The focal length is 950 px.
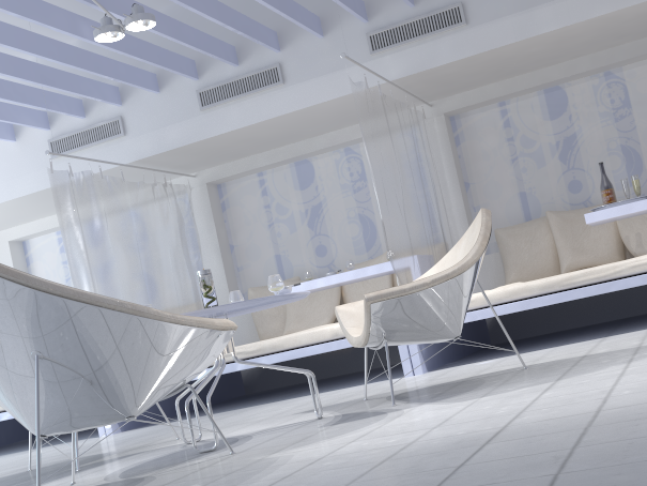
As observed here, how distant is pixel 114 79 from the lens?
271 inches

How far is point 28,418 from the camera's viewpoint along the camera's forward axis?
3.09 metres

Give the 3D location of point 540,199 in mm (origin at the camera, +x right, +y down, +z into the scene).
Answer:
(1725, -343, 7520)

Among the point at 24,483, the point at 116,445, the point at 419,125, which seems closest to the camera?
the point at 24,483

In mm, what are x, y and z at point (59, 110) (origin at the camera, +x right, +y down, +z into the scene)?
(-2022, -1008, 7364)

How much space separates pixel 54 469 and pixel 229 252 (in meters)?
4.21

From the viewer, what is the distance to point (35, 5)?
5.57 meters

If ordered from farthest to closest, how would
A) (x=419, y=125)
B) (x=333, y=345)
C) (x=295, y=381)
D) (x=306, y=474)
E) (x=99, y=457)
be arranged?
1. (x=295, y=381)
2. (x=419, y=125)
3. (x=333, y=345)
4. (x=99, y=457)
5. (x=306, y=474)

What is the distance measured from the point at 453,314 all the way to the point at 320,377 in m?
4.14

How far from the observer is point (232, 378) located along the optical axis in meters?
8.05

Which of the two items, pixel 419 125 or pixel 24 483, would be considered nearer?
pixel 24 483

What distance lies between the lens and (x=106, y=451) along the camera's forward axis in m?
4.88

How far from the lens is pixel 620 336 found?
16.6ft

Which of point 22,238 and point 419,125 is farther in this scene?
point 22,238

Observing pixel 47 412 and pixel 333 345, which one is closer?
pixel 47 412

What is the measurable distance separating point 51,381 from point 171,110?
4652mm

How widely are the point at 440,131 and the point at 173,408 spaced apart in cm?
301

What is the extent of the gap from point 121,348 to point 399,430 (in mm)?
898

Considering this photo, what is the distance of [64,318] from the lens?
9.43 feet

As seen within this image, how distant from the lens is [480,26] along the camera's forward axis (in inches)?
256

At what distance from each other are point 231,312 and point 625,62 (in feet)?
15.0

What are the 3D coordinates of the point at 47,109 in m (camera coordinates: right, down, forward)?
(-2.08, -1.00, 7.25)

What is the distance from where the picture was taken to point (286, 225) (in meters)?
8.33
